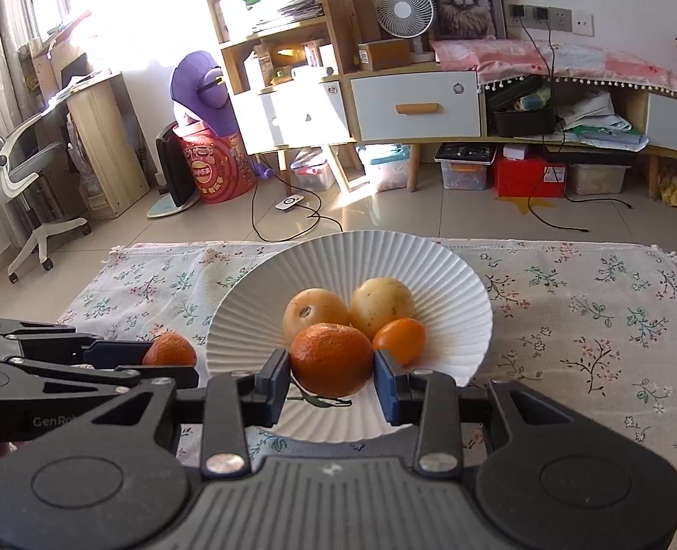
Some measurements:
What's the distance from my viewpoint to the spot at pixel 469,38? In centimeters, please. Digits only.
94.1
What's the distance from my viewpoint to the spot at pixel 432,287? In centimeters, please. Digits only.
28.2
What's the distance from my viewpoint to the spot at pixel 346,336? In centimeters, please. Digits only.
14.4
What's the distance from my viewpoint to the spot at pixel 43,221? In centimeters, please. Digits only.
150.5
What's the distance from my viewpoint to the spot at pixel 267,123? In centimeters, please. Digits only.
108.5
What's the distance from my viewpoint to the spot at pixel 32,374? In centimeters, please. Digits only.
11.5
